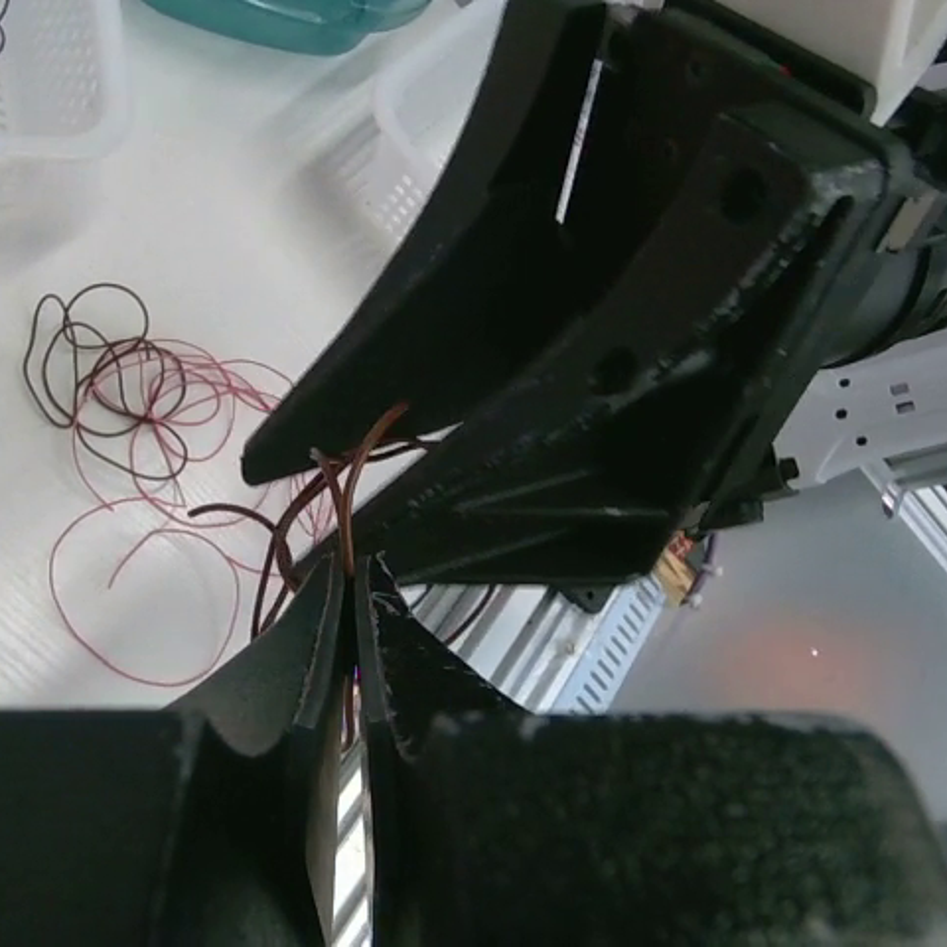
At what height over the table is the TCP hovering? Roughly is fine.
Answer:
12 in
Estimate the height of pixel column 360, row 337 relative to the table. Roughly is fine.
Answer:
12 in
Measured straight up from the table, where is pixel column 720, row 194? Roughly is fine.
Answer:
14 in
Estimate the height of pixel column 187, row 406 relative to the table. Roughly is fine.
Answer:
0 in
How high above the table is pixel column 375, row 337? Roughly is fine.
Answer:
12 in
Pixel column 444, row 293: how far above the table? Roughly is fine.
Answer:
12 in
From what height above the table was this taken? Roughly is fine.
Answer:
17 in
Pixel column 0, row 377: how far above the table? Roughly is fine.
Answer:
0 in
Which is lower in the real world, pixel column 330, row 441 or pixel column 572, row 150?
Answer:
Pixel column 330, row 441
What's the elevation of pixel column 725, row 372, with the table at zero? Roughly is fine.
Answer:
14 in
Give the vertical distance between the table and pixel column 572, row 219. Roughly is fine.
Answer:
13 in
